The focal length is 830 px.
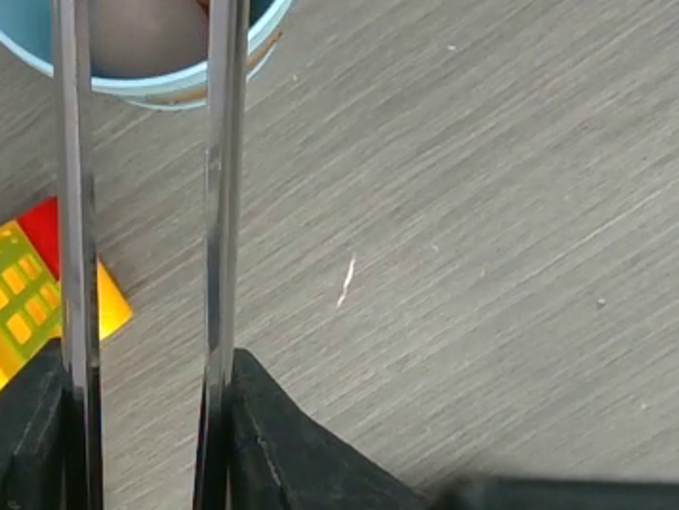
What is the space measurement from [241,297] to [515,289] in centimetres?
12.5

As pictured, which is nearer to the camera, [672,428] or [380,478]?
[380,478]

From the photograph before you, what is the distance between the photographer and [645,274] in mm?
407

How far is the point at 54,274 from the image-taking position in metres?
0.332

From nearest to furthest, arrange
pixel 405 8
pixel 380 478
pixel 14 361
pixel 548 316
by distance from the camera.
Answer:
pixel 380 478 → pixel 14 361 → pixel 405 8 → pixel 548 316

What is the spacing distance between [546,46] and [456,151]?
0.058 metres

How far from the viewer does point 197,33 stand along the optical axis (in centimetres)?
34.5

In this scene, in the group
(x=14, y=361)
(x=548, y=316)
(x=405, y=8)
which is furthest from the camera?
(x=548, y=316)

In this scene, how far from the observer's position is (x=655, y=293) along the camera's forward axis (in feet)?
1.340

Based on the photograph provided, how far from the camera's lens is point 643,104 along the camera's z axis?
1.298 ft

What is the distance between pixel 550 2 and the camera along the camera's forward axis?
0.385m

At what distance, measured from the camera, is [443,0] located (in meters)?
0.379

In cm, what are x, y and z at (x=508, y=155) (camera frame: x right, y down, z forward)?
(7.2, -4.4, 39.2)

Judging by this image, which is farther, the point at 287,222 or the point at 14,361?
the point at 287,222

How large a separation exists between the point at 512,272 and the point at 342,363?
0.286ft

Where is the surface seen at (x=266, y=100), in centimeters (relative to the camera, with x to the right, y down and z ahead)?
(-3.4, -7.0, 37.5)

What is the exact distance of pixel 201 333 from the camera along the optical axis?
38.6cm

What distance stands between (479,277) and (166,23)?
0.181 m

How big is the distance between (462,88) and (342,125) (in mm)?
55

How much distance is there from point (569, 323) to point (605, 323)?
0.016m

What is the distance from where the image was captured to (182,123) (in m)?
0.372

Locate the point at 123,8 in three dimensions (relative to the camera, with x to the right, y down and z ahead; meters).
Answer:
(-0.091, -0.104, 0.337)

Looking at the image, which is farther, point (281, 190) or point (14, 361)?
point (281, 190)
